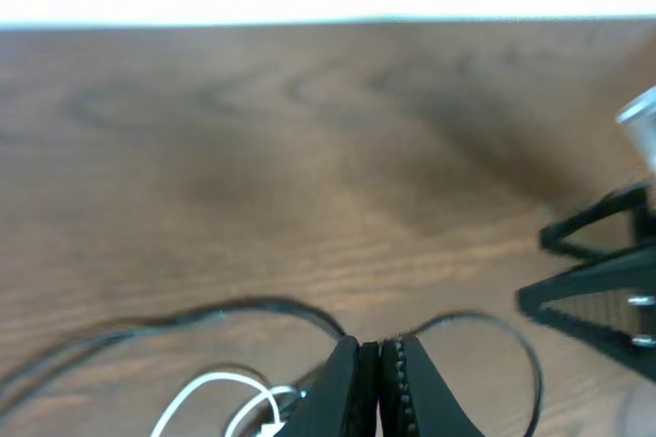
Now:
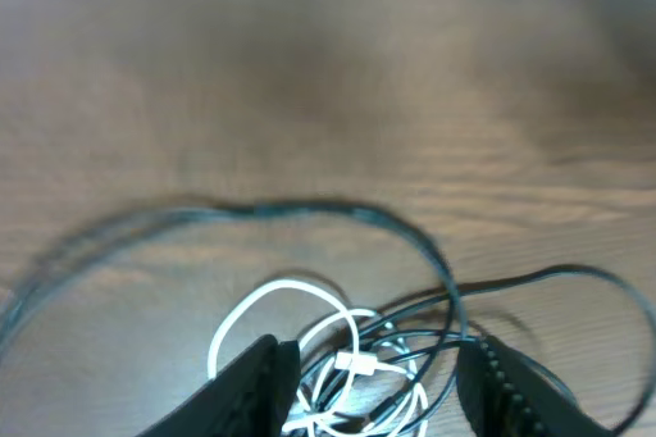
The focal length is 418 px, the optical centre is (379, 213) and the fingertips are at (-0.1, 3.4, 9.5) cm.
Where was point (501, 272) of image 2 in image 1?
[394, 331]
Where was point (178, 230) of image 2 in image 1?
[108, 350]
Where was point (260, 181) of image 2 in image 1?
[179, 296]
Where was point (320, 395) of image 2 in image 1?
out of view
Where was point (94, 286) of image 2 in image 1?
[28, 417]
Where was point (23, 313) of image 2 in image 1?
out of view
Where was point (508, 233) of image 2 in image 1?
[393, 298]
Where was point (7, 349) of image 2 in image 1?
out of view
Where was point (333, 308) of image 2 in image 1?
[255, 390]
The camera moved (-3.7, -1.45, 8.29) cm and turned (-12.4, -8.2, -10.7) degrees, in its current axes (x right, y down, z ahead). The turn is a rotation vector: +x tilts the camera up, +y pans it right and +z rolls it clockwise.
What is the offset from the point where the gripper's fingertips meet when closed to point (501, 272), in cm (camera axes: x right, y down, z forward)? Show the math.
Match in image 1: (394, 331)
Lens distortion: small
With the camera's turn undone = (394, 331) rotated by (12.4, 8.2, 10.7) degrees = (439, 245)
Shift in x = 439 - 501 = -62 px
Pixels from centre = 439 - 379 = 60 px
Depth = (focal length · move right - pixels from centre · move ahead) / shift = (418 · (-3.7) - 60 · 8.29) / (-62) = (-1546.6 - 497.4) / (-62) = -2044 / (-62) = 33.0 cm
Right of the camera = (x - centre x) · depth / focal length = (501 - 379) · 33.0 / 418 = 9.6 cm
Down from the camera = (y - centre y) · depth / focal length = (272 - 213) · 33.0 / 418 = 4.7 cm
From the fingertips = (right, down, depth) - fingertips = (9.6, 4.7, 33.0) - (-0.1, 3.4, 9.5) = (9.7, 1.3, 23.5) cm
Between the fingers? no
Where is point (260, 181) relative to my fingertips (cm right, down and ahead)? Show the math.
Match in image 1: (179, 296)
Lens distortion: small, but the parallax is too slight for a reliable depth
Depth by eye ≈ 28.7 cm
Right of the camera = (x - centre x) · depth / focal length = (260 - 379) · 28.7 / 418 = -8.2 cm
Down from the camera = (y - centre y) · depth / focal length = (181 - 213) · 28.7 / 418 = -2.2 cm
From the fingertips = (right, down, depth) - fingertips = (-8.2, -2.2, 28.7) - (-0.1, 3.4, 9.5) = (-8.1, -5.6, 19.2) cm
Between the fingers? no
